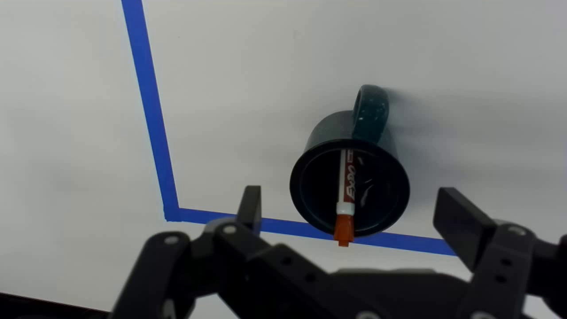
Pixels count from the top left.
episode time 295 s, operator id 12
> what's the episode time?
295 s
> Tell me the distance from the viewpoint to pixel (123, 70). [centimetres]
37.5 cm.
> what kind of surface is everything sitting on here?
Plain white surface
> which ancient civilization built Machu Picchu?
The Inca
> Relative to the camera, is the marker near (348, 191) farther off than pixel (531, 305)? Answer yes or no.
No.
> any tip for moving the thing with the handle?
Grip it firmly, don't let the contents slide out
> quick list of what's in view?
Dark mug, marker with orange cap, blue tape, black gripper fingers
